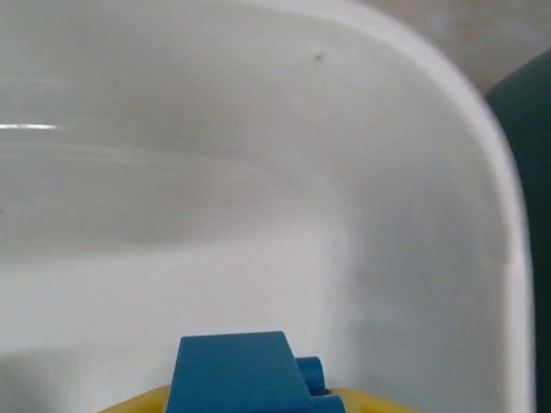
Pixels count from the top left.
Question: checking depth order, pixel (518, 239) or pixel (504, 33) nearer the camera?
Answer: pixel (518, 239)

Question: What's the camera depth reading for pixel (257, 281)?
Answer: 15 centimetres

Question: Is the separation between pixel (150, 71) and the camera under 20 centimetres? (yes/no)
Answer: yes

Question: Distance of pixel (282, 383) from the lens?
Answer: 7 centimetres

